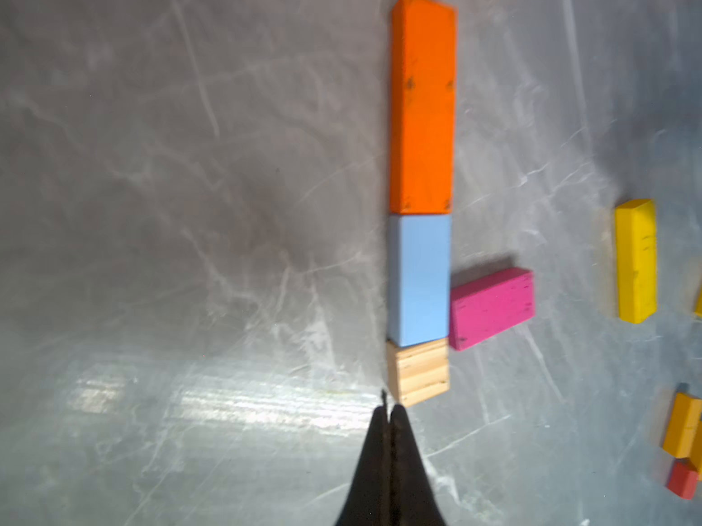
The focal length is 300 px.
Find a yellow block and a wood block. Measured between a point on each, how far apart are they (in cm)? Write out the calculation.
Yellow block: pixel (634, 214), depth ~ 22.6 cm
Wood block: pixel (423, 20), depth ~ 13.4 cm
Gap across the image ~ 18.1 cm
Depth gap = 22.6 - 13.4 = 9.2 cm
Straight-line distance = sqrt(gap across the image**2 + depth gap**2) = sqrt(18.1**2 + 9.2**2) = 20.3 cm
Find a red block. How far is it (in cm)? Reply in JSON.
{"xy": [683, 476], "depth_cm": 33.9}
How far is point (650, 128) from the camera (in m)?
0.248
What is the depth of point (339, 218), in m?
0.143
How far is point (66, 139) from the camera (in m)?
0.099
